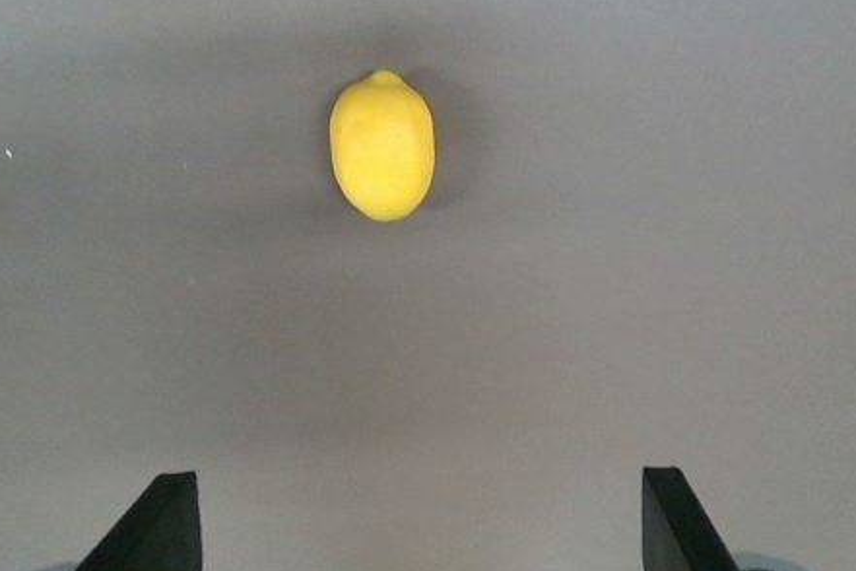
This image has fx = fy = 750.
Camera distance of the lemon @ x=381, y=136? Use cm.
That's 43.1 cm.
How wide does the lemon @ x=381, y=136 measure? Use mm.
It measures about 60 mm.
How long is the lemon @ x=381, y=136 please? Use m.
It comes to about 0.089 m.
